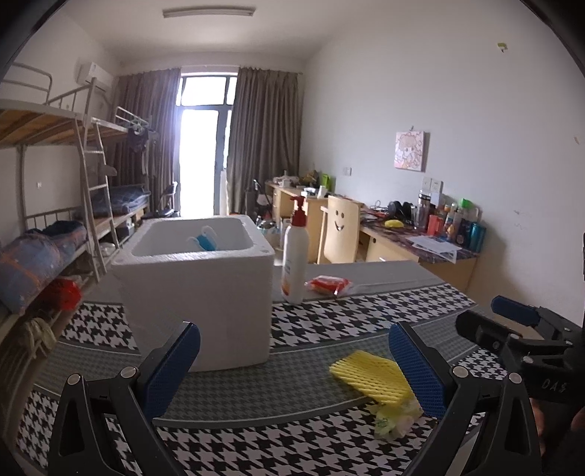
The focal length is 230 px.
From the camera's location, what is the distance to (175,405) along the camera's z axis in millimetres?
182

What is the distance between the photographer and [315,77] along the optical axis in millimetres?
2893

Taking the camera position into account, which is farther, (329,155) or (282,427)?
(329,155)

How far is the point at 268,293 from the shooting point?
23.4 cm

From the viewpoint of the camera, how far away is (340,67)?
220.9cm

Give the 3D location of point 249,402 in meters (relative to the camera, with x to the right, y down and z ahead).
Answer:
(-0.050, 0.185, 0.206)

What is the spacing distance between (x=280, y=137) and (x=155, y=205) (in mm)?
2288

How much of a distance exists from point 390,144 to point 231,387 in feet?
6.201

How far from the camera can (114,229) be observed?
5.133 feet

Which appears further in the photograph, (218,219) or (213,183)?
(213,183)

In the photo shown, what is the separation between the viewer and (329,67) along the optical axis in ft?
8.036

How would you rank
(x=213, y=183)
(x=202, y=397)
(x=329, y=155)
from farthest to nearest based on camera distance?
(x=213, y=183), (x=329, y=155), (x=202, y=397)

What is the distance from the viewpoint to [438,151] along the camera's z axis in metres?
1.181

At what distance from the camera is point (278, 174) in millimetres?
3745

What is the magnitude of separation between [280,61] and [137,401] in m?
4.358

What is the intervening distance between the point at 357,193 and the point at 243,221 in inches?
77.36

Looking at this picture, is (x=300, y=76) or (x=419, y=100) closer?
(x=419, y=100)

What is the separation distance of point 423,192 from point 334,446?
1325mm

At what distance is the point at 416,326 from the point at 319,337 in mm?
193

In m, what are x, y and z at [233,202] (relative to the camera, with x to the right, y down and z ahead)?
(-0.943, -0.586, 3.587)

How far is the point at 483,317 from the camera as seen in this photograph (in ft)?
0.327

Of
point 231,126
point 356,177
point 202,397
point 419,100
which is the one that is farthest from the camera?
point 231,126

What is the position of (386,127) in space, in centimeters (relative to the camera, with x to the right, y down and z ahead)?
(77.6, -93.4, 163.3)
